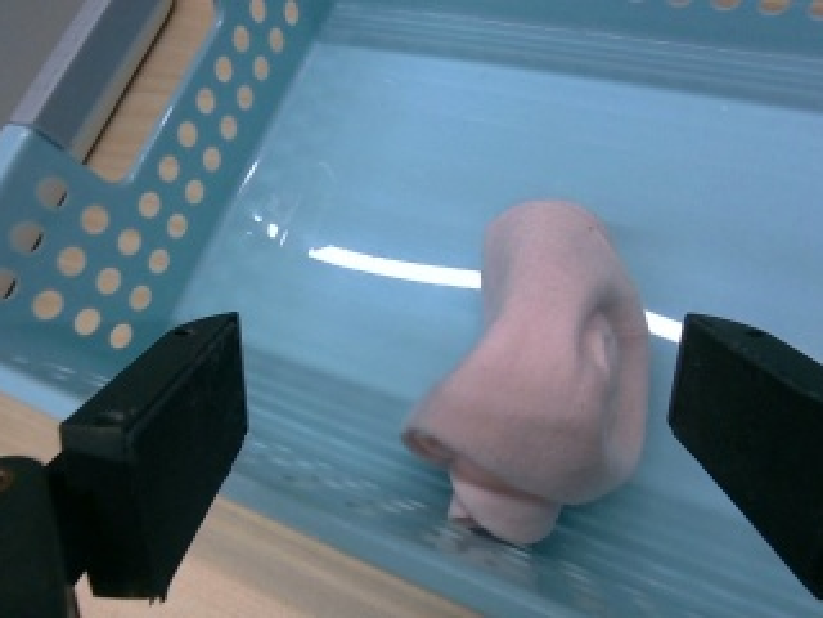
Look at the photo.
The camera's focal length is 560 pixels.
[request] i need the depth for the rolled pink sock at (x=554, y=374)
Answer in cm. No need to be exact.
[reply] Its depth is about 13 centimeters.
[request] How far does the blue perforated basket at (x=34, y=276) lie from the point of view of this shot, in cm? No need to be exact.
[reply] Its depth is about 16 centimeters.
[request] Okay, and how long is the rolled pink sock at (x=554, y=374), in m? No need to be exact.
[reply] Approximately 0.09 meters.
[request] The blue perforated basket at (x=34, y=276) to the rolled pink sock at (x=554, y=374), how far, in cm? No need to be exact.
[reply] roughly 15 centimeters
